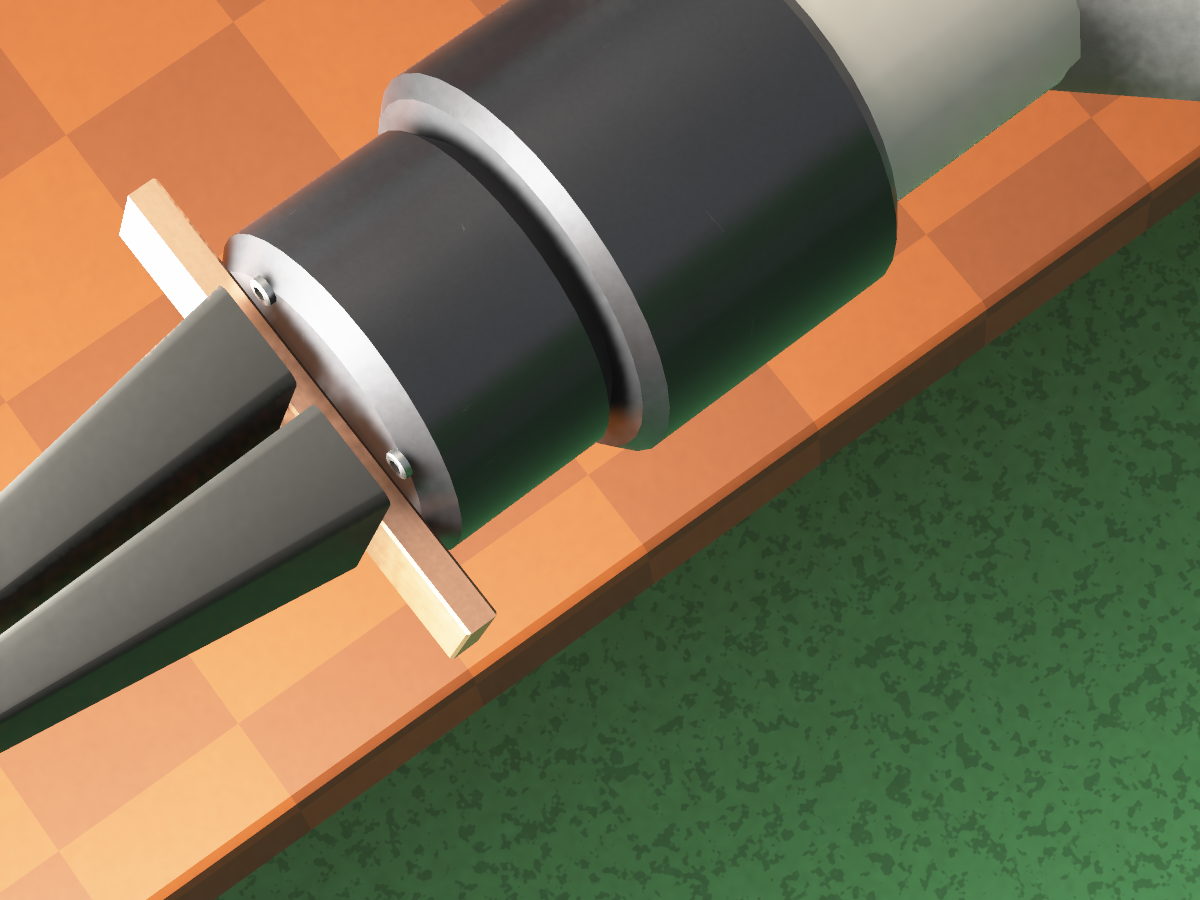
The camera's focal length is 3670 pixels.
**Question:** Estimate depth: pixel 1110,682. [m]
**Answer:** Around 1.58 m.

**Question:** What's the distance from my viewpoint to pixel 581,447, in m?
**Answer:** Around 0.58 m.

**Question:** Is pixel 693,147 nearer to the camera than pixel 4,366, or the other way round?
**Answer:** Pixel 693,147.

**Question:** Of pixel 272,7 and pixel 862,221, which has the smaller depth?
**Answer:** Pixel 862,221.

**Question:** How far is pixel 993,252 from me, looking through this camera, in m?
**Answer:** Around 0.95 m.

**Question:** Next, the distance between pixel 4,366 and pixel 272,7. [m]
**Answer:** Around 0.12 m.

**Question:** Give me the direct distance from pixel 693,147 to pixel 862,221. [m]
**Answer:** Around 0.03 m.

